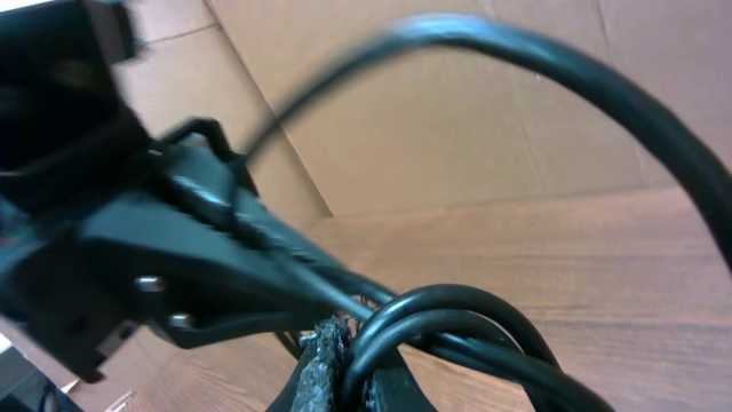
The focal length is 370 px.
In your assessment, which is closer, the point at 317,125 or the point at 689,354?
the point at 689,354

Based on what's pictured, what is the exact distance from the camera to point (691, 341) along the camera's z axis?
35.8 centimetres

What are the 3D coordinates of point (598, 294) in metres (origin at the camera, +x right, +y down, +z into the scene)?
(0.291, 0.112, 0.454)

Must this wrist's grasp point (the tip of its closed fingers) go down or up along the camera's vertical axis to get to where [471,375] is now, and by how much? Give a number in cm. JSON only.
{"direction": "down", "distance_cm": 17.2}

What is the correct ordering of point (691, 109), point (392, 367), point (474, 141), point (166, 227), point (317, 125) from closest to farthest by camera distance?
point (392, 367), point (166, 227), point (691, 109), point (474, 141), point (317, 125)

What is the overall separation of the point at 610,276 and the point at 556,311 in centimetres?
8.4

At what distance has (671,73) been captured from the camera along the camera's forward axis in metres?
0.481

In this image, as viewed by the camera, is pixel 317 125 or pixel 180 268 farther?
pixel 317 125

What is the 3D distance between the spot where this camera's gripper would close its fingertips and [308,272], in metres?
0.030

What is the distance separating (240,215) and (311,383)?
2.97 inches

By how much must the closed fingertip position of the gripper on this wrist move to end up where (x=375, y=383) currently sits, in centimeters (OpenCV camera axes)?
(0.2, -0.4, -3.2)

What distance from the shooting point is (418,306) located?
0.278 ft

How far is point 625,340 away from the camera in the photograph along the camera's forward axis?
0.390 metres

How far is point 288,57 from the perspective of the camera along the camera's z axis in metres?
0.904

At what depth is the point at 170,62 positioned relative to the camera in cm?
95.8

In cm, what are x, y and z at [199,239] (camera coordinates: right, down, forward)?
(-5.2, 1.1, 11.7)

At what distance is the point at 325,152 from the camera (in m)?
1.026

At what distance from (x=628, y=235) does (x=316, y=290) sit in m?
0.552

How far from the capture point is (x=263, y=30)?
0.908m

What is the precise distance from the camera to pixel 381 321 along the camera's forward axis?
8.3cm

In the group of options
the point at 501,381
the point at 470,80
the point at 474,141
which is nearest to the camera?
the point at 501,381

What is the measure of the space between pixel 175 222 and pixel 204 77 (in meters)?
1.028

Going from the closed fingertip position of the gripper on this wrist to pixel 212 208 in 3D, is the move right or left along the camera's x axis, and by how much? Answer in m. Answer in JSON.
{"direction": "left", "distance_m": 0.052}

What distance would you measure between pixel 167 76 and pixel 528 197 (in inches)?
35.99

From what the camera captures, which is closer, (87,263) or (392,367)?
(392,367)

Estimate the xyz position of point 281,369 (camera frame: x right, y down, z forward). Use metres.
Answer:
(-0.141, 0.288, 0.646)

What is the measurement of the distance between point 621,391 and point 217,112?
103.5 centimetres
